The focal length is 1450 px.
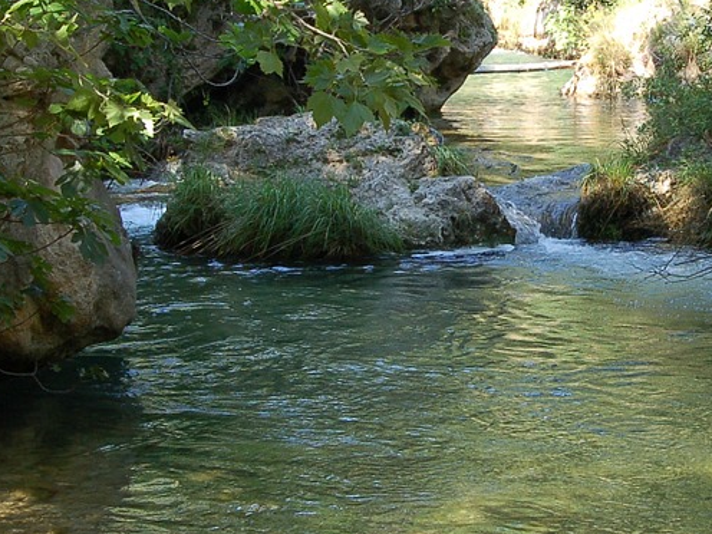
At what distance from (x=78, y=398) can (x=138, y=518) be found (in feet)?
7.51

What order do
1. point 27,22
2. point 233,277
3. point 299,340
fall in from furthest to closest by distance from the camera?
point 233,277 → point 299,340 → point 27,22

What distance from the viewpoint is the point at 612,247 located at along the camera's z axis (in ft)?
46.1

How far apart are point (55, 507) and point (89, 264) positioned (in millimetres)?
2398

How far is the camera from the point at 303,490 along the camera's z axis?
6964mm

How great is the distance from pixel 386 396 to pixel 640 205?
6.57 metres

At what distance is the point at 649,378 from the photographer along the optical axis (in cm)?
897

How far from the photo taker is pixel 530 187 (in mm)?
16572

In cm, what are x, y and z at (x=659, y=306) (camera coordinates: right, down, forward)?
(239, 32, 1125)

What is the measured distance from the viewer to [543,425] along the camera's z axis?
314 inches

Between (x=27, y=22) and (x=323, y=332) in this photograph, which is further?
(x=323, y=332)

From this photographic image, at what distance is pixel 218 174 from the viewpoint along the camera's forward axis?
14693 mm

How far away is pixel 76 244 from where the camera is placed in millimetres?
8871

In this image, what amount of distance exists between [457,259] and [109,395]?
17.7 feet

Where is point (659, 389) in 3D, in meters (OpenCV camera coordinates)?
(1.84, 0.75, 8.68)

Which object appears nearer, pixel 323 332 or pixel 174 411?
pixel 174 411

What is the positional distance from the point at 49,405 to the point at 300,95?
12.7 metres

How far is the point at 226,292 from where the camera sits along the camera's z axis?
12019 mm

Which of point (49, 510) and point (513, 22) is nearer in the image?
point (49, 510)

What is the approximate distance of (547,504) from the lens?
6.66 m

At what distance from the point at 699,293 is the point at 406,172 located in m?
4.13

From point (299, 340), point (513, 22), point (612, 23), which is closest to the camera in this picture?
point (299, 340)

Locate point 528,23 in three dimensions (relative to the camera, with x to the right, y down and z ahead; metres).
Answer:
(4.59, -6.48, 37.99)
